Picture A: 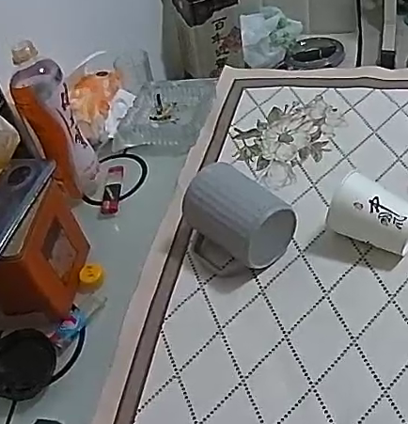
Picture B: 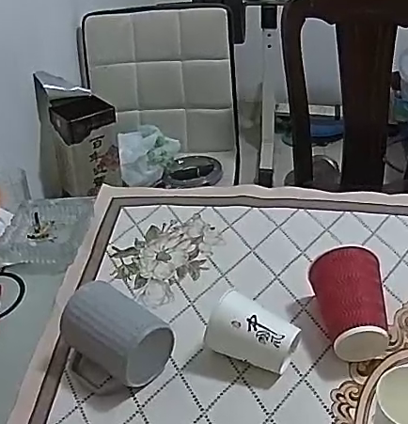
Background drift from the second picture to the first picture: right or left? right
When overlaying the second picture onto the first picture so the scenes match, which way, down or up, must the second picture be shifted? up
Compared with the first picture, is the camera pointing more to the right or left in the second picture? right
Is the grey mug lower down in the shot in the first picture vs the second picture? no
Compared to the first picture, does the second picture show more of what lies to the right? yes
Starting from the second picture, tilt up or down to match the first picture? down
